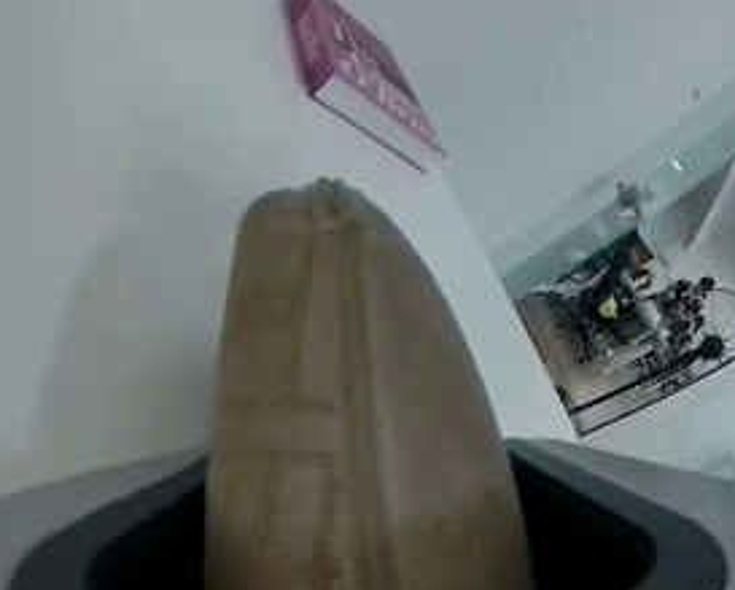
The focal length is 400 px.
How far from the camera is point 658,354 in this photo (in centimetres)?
321.4

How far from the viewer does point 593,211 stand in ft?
4.692

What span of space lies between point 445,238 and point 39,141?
31.4 centimetres

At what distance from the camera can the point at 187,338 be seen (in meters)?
0.139

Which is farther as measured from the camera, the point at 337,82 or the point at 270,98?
the point at 337,82

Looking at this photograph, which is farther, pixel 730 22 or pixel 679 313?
pixel 679 313

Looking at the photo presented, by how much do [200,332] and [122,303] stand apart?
0.030m

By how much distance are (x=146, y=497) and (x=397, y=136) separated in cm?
35.1

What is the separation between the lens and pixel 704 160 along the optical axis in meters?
1.400

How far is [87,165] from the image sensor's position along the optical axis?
0.135 m

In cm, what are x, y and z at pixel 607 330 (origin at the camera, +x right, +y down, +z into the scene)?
(225.1, 36.8, 351.6)

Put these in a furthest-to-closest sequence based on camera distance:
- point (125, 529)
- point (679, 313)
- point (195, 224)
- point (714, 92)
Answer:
point (679, 313) > point (714, 92) > point (195, 224) > point (125, 529)

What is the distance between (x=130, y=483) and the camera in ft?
0.270

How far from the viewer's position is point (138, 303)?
13.0 centimetres

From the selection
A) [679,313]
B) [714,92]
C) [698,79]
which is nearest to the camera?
[698,79]

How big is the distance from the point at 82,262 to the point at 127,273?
0.053ft

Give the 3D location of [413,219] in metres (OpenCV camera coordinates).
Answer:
(0.038, -0.063, 0.334)

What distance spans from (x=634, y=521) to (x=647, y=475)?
0.017 meters

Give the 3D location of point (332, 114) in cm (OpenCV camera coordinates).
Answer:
(-3.0, -15.1, 32.0)

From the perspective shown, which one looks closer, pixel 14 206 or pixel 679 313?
pixel 14 206

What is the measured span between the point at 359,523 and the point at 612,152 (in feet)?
4.985

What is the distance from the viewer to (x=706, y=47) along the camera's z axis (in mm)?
840

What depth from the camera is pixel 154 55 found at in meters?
0.191
